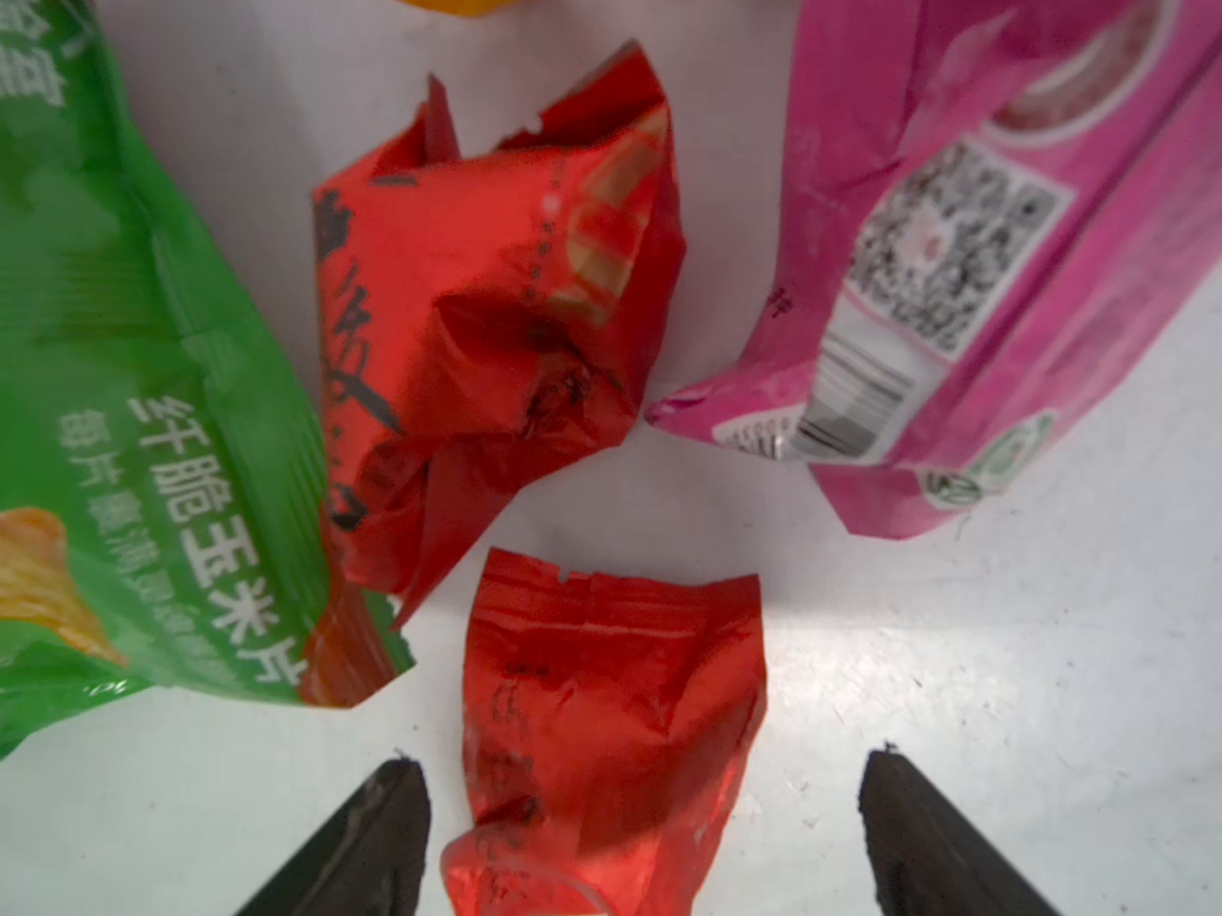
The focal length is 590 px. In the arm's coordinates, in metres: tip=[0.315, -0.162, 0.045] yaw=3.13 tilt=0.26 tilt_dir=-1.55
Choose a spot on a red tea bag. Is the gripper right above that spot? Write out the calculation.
Red tea bag: pixel (611, 671)
Spot straight below the gripper: (614, 775)
Gap right in the image ≈ -0.001 m
Gap up in the image ≈ 0.014 m
Image right, in the arm's axes = (cos(yaw), sin(yaw)) = (cos(3.13), sin(3.13)) = (-1.000, 0.012)
Image up, in the arm's axes = (-sin(yaw), cos(yaw)) = (-0.012, -1.000)
Move = gap right · image right + gap up · image up = -0.001 · (-1.000, 0.012) + 0.014 · (-0.012, -1.000) = (0.001, -0.014) m
Goal = tip + move = (0.315, -0.162) + (0.001, -0.014) = (0.316, -0.176) m
Length of the move = √(0.001² + (-0.014)²) = 0.014 m
Lined up (within 0.02 m)? 0.014 < 0.02, so yes
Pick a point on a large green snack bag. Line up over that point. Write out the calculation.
Large green snack bag: pixel (43, 461)
Spot straight below the gripper: (614, 775)
Gap right in the image ≈ -0.076 m
Gap up in the image ≈ 0.051 m
Image right, in the arm's axes = (cos(yaw), sin(yaw)) = (cos(3.13), sin(3.13)) = (-1.000, 0.012)
Image up, in the arm's axes = (-sin(yaw), cos(yaw)) = (-0.012, -1.000)
Move = gap right · image right + gap up · image up = -0.076 · (-1.000, 0.012) + 0.051 · (-0.012, -1.000) = (0.075, -0.052) m
Goal = tip + move = (0.315, -0.162) + (0.075, -0.052) = (0.390, -0.214) m
Length of the move = √(0.075² + (-0.052)²) = 0.091 m
Lined up before moving (within 0.02 m)? 0.091 ≥ 0.02, so no
